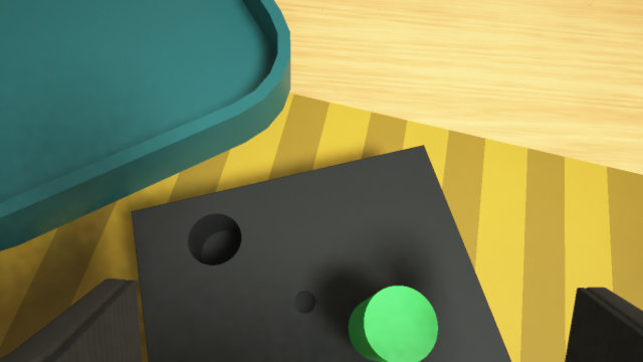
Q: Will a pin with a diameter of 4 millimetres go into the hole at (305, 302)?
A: Yes
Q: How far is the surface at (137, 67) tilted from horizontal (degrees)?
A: 0°
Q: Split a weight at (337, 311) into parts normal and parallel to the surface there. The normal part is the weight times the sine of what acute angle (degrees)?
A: 90°
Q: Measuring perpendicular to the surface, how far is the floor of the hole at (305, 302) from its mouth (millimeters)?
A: 3 millimetres
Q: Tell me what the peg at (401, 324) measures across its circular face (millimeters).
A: 22 millimetres
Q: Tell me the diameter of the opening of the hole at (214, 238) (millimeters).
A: 21 millimetres
